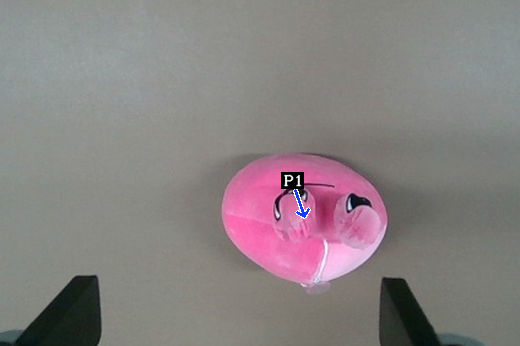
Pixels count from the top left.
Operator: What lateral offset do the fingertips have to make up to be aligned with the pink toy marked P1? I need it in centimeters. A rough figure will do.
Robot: 4 right
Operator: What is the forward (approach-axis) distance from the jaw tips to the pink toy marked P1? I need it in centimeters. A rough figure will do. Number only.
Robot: 28
